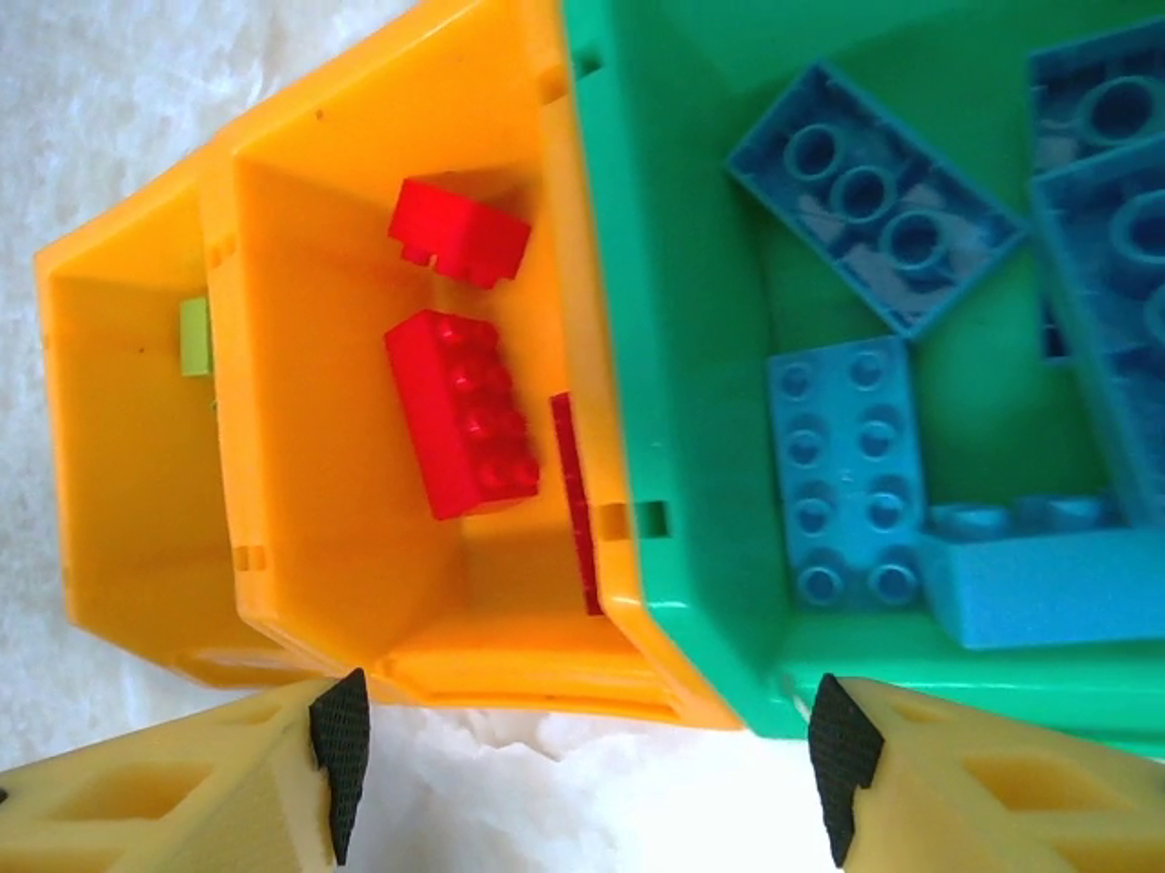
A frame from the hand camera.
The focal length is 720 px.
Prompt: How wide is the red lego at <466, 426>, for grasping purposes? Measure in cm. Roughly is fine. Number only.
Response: 4

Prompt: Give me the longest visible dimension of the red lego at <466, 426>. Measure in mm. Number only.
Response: 64

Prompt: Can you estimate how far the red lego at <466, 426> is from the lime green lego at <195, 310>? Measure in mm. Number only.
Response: 153

